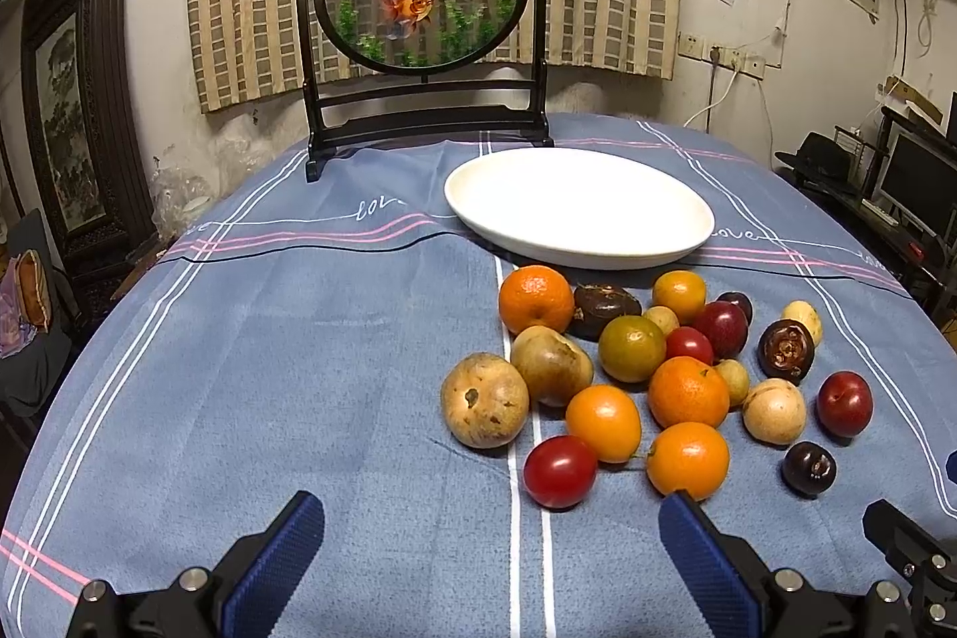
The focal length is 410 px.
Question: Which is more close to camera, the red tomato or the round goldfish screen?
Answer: red tomato

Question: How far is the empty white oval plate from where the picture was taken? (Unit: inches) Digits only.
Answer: 14

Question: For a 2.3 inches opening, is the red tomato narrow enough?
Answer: Yes.

